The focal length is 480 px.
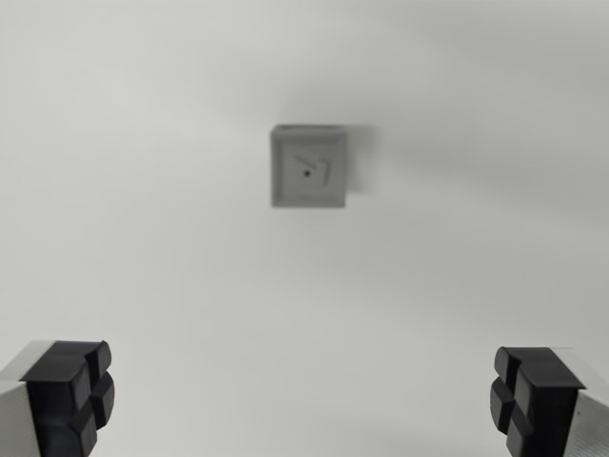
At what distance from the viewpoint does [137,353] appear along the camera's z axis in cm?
44.6

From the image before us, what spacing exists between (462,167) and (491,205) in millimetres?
41

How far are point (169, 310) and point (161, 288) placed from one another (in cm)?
2.3

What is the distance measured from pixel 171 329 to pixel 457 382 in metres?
0.268

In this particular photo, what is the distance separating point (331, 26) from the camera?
367 millimetres

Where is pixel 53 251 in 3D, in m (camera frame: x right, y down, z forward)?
(-0.223, 0.019, 0.419)

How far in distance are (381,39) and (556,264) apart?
0.240 meters

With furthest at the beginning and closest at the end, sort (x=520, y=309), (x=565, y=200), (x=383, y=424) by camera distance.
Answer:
1. (x=383, y=424)
2. (x=520, y=309)
3. (x=565, y=200)

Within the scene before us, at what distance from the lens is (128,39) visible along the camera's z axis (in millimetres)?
370

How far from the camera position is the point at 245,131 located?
1.274ft

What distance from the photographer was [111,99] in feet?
1.256

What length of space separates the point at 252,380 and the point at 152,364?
0.093 meters

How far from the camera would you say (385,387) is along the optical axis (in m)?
0.454

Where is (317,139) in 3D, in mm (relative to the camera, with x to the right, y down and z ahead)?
(4, -64, 338)

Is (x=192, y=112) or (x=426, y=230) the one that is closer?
(x=192, y=112)

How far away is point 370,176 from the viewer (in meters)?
0.398

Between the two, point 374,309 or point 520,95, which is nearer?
point 520,95

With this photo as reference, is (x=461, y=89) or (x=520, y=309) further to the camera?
(x=520, y=309)

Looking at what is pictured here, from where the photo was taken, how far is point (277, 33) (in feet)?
1.208

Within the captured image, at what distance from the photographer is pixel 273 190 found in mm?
344

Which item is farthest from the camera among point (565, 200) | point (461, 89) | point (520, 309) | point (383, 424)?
point (383, 424)

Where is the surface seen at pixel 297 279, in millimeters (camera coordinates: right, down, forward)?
(-13, 43, 424)

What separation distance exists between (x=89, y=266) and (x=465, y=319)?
0.335 metres
